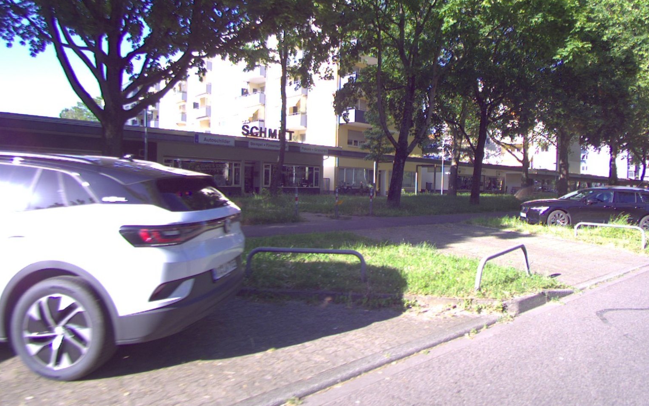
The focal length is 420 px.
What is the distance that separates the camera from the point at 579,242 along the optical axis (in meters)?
10.3

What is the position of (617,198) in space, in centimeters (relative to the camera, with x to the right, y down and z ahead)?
(947, -14, 1325)

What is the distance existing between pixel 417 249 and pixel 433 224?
4.55 m

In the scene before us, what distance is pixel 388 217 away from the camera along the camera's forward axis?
13.4 meters

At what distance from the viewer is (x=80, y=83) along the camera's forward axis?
1092cm

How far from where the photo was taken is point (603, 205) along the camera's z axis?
13141mm

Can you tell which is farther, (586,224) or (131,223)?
(586,224)

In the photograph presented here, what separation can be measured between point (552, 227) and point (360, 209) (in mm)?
6315

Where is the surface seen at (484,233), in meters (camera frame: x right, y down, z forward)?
(4.24, 0.77, 11.00)

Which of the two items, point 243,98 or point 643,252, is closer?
point 643,252

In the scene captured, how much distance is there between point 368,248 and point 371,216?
19.6ft

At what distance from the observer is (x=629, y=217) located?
1140cm

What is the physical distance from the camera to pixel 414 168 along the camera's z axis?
141ft

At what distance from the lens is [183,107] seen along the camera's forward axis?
61809mm

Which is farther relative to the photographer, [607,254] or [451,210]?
[451,210]

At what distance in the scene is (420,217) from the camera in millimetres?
13880

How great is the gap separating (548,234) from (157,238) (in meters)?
10.8

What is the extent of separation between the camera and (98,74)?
10900 mm

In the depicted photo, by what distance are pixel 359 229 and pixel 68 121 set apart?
53.5ft

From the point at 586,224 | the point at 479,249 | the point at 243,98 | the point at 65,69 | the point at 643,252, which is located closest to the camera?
the point at 479,249

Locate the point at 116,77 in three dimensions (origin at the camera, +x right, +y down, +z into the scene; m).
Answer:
(-5.57, -3.26, 11.56)

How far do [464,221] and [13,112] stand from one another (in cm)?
1906

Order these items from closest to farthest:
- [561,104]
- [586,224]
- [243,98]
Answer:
[586,224]
[561,104]
[243,98]
